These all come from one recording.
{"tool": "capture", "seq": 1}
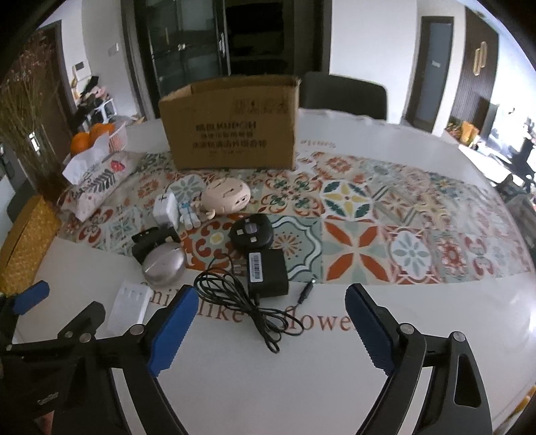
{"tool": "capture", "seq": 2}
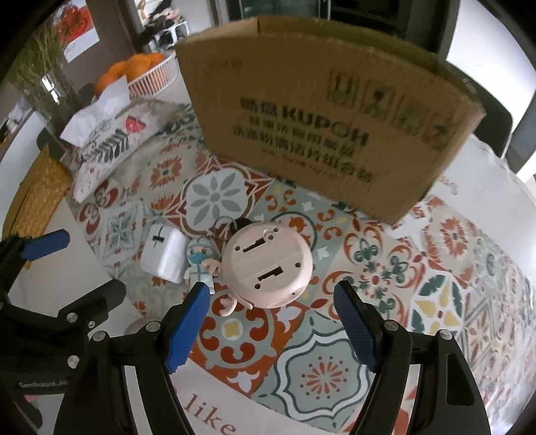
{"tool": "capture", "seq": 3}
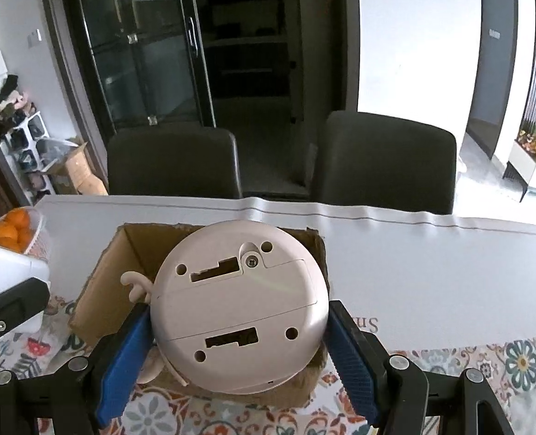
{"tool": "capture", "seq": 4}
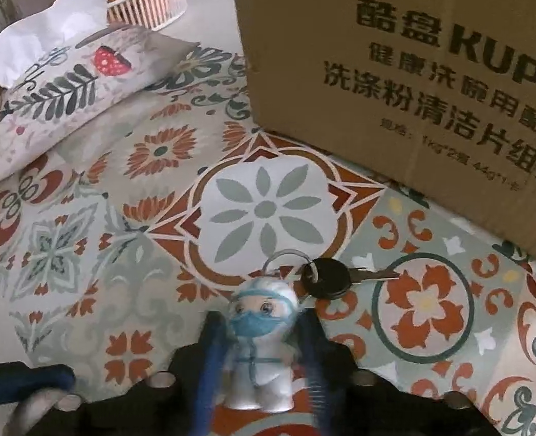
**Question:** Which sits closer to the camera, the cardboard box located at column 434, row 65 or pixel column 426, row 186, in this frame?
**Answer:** the cardboard box located at column 434, row 65

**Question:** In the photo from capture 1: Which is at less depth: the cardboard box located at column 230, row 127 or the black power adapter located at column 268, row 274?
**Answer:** the black power adapter

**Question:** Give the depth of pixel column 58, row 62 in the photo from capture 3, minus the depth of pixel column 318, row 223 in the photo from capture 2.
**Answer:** 92 cm

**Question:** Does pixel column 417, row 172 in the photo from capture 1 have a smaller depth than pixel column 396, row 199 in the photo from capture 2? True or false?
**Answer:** false

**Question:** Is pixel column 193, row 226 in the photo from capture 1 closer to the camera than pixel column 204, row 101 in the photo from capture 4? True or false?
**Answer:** false

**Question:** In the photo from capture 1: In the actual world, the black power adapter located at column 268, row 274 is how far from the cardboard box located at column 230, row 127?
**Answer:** roughly 24 cm

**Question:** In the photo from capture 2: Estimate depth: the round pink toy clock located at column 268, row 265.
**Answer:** roughly 15 cm

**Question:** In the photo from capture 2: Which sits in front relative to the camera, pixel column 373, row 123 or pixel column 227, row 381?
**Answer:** pixel column 373, row 123

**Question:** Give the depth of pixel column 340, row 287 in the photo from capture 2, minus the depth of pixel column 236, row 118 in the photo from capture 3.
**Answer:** -263 cm

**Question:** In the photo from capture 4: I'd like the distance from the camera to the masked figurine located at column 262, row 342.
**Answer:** roughly 10 cm

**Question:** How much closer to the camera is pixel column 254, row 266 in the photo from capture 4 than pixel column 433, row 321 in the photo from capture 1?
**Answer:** 4 cm

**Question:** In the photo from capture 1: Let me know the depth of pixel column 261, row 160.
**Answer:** roughly 35 cm

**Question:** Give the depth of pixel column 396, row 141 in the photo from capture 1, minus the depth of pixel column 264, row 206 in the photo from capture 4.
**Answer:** 30 cm

